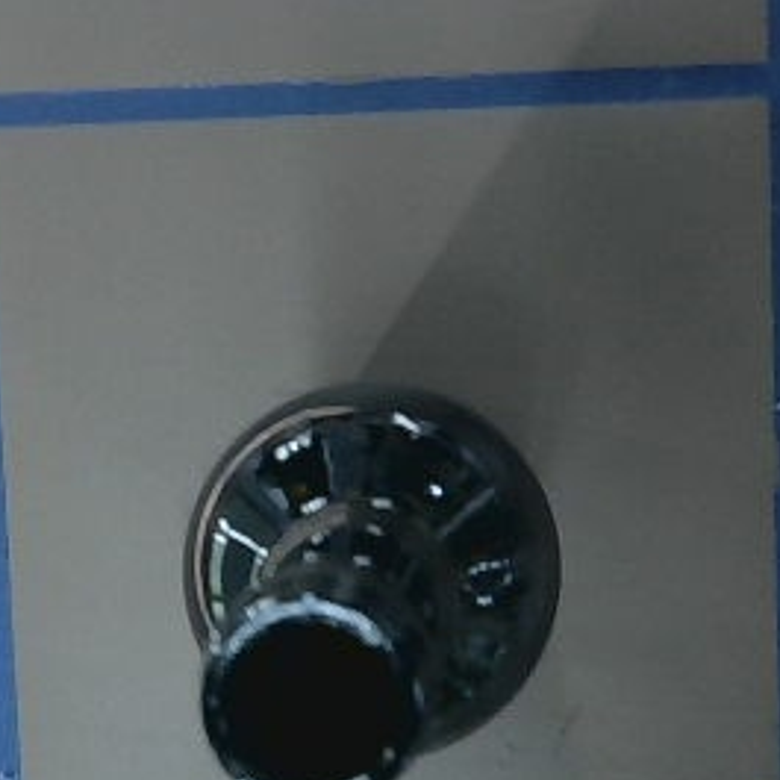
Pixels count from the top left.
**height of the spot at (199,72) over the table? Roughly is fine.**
0 cm

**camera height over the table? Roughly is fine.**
41 cm

